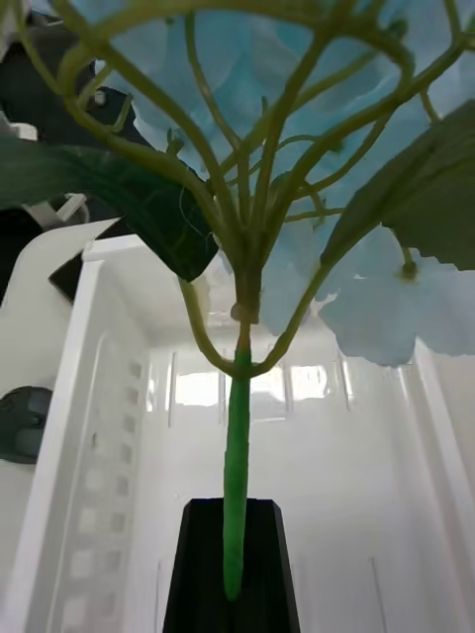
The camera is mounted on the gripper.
How distant is the surface at (25,294) from the surface at (389,565)? No need to be exact.
Answer: 0.47 m.
Is it the surface at (25,294) or the surface at (365,429) that's closer to the camera?
Answer: The surface at (365,429).
Tell me if the surface at (389,565) is nearer to the camera than 0.6 m. Write 1 for yes and 0 for no.
Answer: 1
Determine whether the surface at (87,560) is located at a distance greater than 0.4 m from the camera. Write 1 for yes and 0 for no.
Answer: 0
how far away is the surface at (157,629) from the camera in this shot
No need to be exact.
Answer: 0.27 m.
Tell me how far into the scene the surface at (310,610) sits, measured from the camera. No need to be exact.
Answer: 0.27 m.
Tell me the distance between the surface at (157,629) and the surface at (310,610). No need to be exact.
Answer: 0.11 m.
